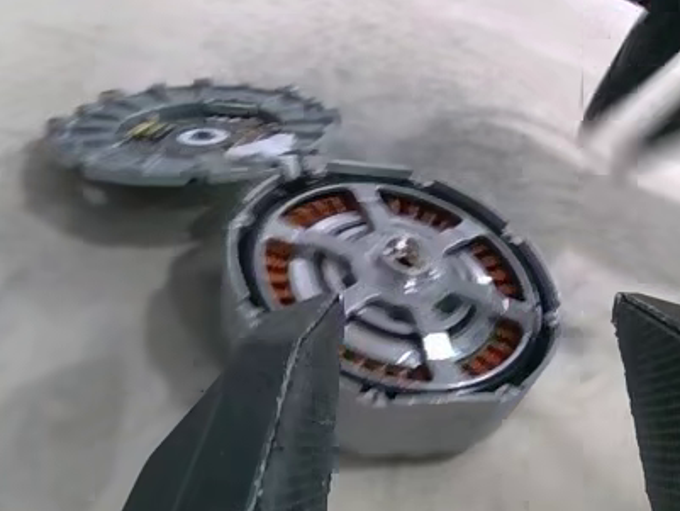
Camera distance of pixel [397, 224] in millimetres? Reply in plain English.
Pixel [397, 224] lies at roughly 186 millimeters from the camera.
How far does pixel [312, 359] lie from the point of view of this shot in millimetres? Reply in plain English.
From the viewpoint of this photo, pixel [312, 359] is 87 millimeters away.
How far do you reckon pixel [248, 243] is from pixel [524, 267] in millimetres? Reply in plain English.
The 3D distance between pixel [248, 243] and pixel [524, 267] comes to 77 millimeters.
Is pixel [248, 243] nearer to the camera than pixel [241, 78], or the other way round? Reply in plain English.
Looking at pixel [241, 78] and pixel [248, 243], what sits nearer the lens is pixel [248, 243].
